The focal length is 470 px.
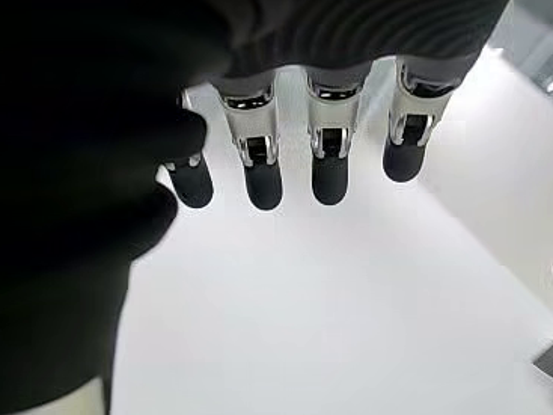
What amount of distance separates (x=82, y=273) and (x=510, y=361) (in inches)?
76.32

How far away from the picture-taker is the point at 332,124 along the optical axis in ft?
0.493

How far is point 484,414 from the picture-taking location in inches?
56.09

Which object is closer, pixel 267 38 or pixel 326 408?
pixel 267 38

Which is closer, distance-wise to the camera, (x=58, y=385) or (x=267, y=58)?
(x=58, y=385)

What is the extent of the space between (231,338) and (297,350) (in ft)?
0.650

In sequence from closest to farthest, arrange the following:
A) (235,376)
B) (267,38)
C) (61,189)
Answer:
(61,189) → (267,38) → (235,376)

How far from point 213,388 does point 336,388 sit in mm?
360

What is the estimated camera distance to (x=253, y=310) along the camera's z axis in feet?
4.400

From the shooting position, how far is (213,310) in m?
1.279

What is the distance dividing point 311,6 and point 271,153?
10.4cm

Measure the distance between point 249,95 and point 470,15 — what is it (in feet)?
0.216

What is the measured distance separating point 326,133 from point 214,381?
1.074 metres

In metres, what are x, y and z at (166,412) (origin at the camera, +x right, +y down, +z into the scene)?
(-0.246, 0.455, 1.017)

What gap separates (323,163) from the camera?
194 mm

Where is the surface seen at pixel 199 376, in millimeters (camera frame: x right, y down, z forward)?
(-188, 409, 1116)

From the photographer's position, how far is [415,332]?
1573 millimetres

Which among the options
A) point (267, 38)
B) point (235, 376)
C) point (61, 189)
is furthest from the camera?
point (235, 376)

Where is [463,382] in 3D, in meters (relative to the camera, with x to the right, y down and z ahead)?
(0.615, 0.576, 1.488)

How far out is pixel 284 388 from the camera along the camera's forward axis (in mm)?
1187

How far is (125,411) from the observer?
98.5cm

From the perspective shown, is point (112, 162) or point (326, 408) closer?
point (112, 162)

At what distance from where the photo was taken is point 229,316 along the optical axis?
4.226 ft
